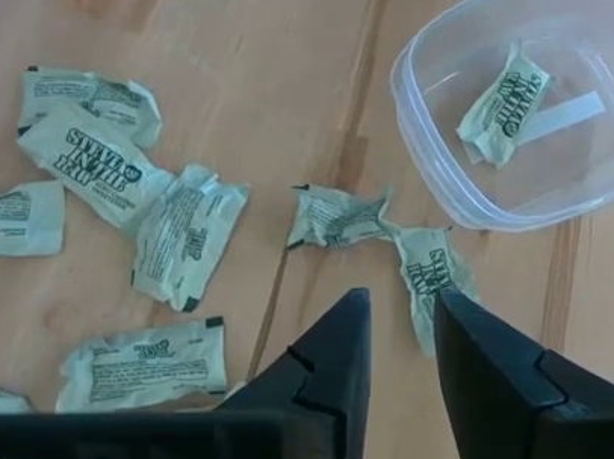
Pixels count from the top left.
<question>If the photo were cut along a vertical line running between the green-white packet at <192, 218> and the pale green packet at <508, 103>, which piece would hold the green-white packet at <192, 218>, the right or left one? Answer in JSON.</question>
<answer>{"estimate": "left"}</answer>
<question>Suppose a calibration error shifted a marker from the green-white packet at <192, 218> to the pale green packet at <508, 103>. In which direction is the shift, left or right? Answer in JSON.</question>
<answer>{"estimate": "right"}</answer>
